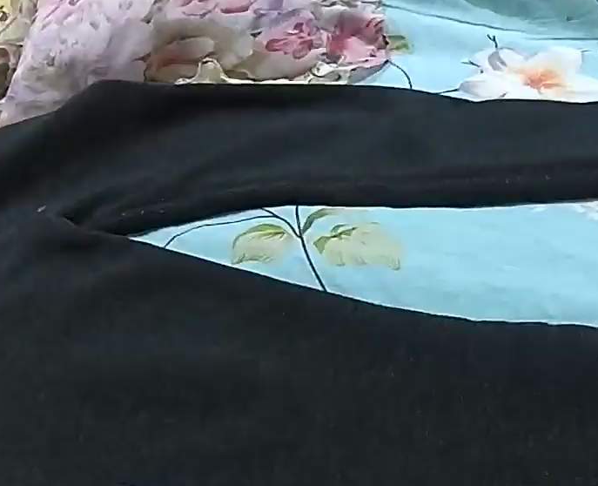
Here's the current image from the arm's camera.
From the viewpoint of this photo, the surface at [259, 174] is 29.7 cm away.
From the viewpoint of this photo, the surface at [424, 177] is 26.5 cm away.
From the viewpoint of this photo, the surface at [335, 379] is 17.1 cm away.
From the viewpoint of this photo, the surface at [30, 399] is 19.8 cm away.
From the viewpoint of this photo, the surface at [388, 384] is 16.4 cm away.
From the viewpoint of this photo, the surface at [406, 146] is 29.6 cm away.
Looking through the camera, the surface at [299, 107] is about 36.2 cm away.
